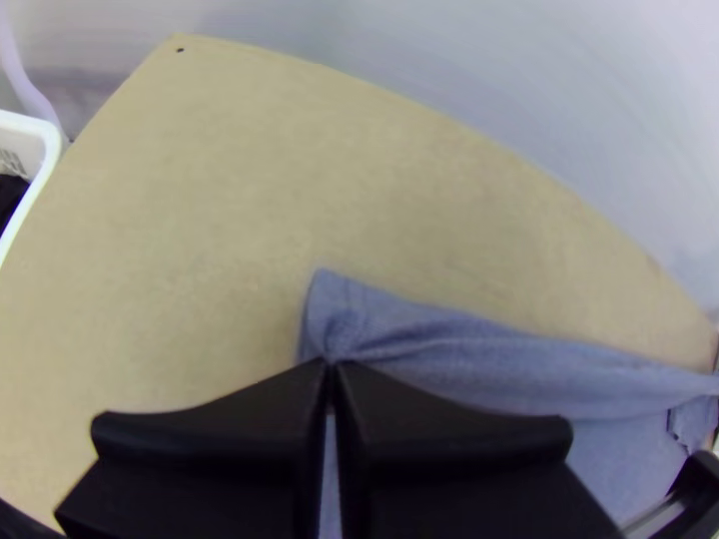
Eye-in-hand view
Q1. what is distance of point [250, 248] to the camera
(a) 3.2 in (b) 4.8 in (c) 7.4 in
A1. c

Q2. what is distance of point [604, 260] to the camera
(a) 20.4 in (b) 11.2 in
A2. b

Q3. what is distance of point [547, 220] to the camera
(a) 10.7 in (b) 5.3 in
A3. a

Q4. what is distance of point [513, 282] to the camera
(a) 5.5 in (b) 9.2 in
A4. b

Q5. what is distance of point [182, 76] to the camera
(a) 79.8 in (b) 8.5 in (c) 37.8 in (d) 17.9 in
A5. b

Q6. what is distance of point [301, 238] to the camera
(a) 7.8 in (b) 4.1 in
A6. a

